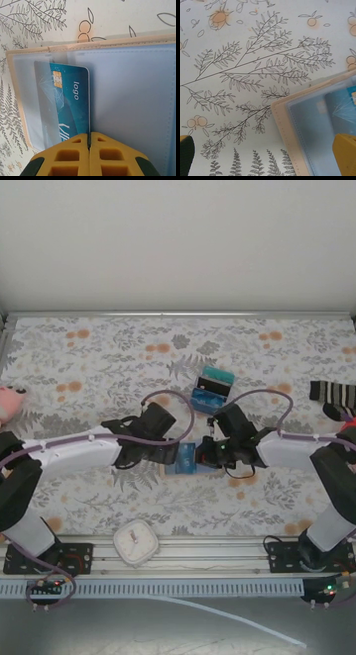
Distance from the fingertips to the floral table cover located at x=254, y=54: 8 cm.
